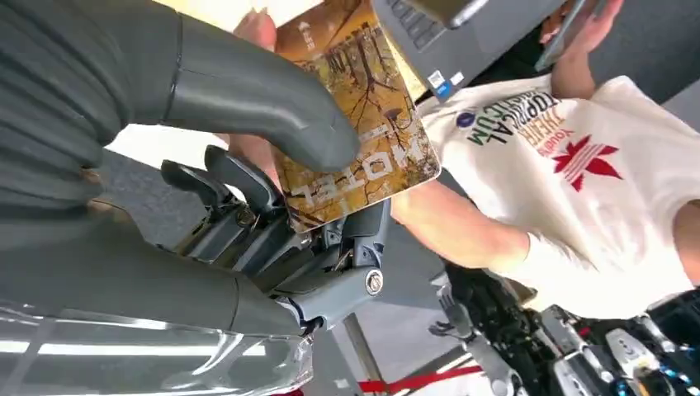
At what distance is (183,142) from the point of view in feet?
1.338

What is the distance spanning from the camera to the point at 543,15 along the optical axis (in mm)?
460

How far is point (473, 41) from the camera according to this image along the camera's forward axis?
0.444 meters

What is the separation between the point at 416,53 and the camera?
0.422 meters

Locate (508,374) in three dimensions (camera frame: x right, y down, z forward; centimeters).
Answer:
(65.0, 71.6, 145.4)

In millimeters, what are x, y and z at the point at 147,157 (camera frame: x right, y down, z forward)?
(-231, -49, 404)

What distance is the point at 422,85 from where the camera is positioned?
1.578 ft

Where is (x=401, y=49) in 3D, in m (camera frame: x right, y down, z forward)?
(0.059, -0.175, 0.410)

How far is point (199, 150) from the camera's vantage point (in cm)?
42.5

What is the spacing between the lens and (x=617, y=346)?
3135 millimetres

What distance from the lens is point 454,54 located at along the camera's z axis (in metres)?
0.447

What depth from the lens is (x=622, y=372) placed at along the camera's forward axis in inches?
120.99
